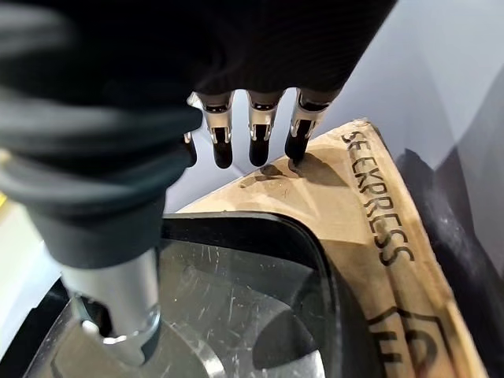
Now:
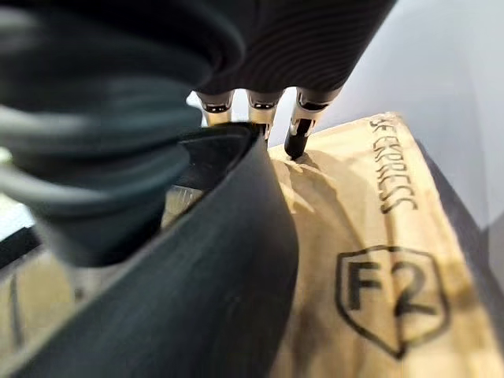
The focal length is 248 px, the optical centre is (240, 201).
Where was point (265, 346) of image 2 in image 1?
out of view
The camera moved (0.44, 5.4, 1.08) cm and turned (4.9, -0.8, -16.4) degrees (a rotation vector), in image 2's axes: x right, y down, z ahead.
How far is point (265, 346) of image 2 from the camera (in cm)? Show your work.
In image 1: out of view, so can't triangulate
Estimated depth ≈ 7.3 cm
